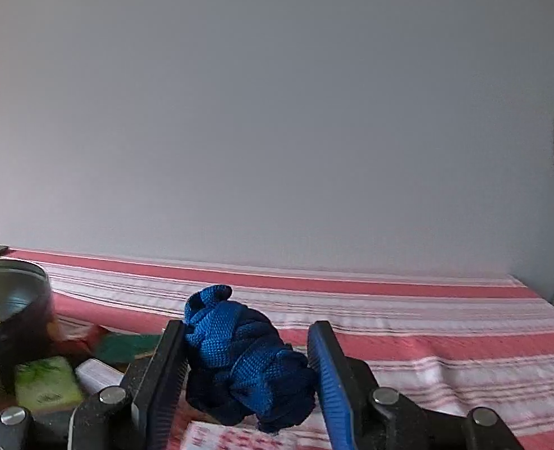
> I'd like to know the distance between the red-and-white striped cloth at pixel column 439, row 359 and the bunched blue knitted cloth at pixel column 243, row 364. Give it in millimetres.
281 millimetres
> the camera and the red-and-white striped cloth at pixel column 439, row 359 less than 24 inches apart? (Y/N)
Y
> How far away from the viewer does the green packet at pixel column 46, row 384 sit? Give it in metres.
0.194 metres
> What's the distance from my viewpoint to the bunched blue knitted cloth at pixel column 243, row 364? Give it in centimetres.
9.3 centimetres
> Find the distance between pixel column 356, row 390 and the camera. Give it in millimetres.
76 millimetres
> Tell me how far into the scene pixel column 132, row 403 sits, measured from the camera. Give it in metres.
0.068 metres
